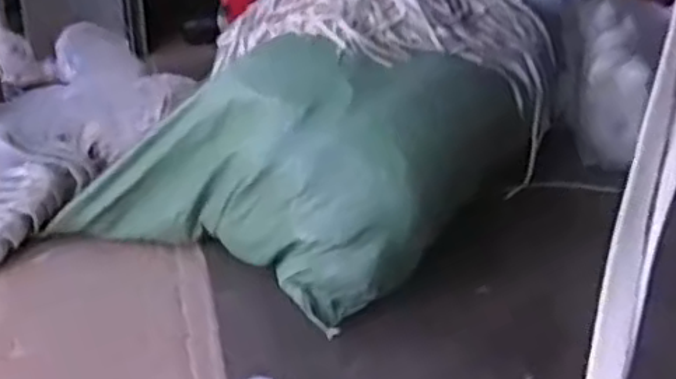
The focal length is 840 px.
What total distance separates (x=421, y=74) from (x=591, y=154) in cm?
67.8

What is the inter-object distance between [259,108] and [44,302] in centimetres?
51.2

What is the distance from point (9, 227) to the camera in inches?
62.16

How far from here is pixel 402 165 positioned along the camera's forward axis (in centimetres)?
138.9

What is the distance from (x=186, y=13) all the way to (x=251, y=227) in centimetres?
155.3

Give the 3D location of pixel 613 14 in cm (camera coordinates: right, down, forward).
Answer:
(64.8, -41.0, 205.8)

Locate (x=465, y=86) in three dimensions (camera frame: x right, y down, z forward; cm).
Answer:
(23.2, -18.9, 158.1)

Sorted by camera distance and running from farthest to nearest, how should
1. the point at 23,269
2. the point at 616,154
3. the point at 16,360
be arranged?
the point at 616,154, the point at 23,269, the point at 16,360

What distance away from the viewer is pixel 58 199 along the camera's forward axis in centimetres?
167.5

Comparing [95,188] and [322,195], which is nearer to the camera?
[322,195]

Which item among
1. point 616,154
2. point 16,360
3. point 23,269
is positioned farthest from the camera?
point 616,154

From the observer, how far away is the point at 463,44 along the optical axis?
1.604 meters

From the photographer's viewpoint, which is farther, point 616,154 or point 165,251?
point 616,154

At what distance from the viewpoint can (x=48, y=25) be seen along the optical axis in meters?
2.521

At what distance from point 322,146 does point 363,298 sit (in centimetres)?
26.5

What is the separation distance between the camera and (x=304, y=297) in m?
1.381

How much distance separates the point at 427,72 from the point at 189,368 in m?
0.655

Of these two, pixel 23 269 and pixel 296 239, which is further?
pixel 23 269

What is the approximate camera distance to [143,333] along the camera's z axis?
1425 millimetres

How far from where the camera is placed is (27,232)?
1624mm

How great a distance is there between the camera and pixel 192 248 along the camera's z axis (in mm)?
1636

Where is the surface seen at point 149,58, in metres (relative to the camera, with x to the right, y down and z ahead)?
(-0.585, -0.404, 2.608)

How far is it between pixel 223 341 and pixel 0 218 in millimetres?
503
